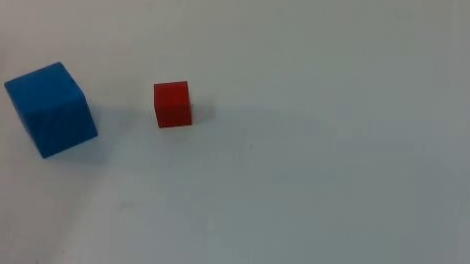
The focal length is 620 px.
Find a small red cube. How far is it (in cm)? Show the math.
Location: (173, 105)
Opposite edges: (170, 82), (174, 126)
Size in the image = sqrt((174 - 170)**2 + (126 - 82)**2) = 44 px
Physical size ~ 3.9 cm
Distance = focal length * physical size / size in the image = 620 * 3.9 / 44 = 55.0 cm
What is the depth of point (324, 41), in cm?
63.3
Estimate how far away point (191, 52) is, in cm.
61.9
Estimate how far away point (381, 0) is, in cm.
68.0
